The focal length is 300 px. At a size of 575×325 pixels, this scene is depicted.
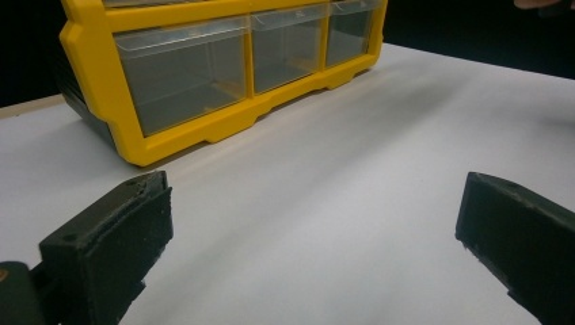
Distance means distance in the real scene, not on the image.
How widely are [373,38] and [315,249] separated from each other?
1.188 ft

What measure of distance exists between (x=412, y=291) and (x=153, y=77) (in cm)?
23.3

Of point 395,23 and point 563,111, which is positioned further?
point 395,23

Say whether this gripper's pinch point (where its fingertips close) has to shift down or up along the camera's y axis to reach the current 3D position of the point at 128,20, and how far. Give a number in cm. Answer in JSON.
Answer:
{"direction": "up", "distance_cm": 9.9}

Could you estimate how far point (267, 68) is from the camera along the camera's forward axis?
31.4cm

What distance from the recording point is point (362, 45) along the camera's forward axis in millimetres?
434

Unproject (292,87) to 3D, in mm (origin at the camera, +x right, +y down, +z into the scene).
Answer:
(6, -87, 342)

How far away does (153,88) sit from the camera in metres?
0.232

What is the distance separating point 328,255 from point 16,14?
40.1 cm

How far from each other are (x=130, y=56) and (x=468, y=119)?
1.130 ft

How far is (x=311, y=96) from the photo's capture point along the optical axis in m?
0.375

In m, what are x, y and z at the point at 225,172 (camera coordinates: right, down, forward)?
(-0.052, 0.009, 0.251)

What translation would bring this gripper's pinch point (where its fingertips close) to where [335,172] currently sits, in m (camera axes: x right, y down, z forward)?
(0.032, 0.001, 0.141)

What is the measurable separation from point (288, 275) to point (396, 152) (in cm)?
16.7

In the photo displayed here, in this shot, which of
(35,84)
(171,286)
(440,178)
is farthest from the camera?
(35,84)

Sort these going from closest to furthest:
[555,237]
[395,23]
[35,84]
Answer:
1. [555,237]
2. [35,84]
3. [395,23]

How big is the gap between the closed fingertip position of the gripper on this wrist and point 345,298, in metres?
0.088

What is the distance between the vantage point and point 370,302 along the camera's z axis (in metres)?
0.163

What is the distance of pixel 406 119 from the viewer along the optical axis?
1.094ft

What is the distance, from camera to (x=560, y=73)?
0.451m

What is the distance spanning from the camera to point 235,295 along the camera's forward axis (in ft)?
0.538

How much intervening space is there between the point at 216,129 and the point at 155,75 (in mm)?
72

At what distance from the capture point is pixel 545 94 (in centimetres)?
40.3

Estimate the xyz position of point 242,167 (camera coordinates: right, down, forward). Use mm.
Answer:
(-39, 4, 257)

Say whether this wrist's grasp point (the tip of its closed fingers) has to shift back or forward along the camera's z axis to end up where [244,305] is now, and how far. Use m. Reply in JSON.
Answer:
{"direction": "forward", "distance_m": 0.046}

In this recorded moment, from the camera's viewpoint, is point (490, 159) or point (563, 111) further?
point (563, 111)

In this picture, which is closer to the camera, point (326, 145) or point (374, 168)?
point (374, 168)
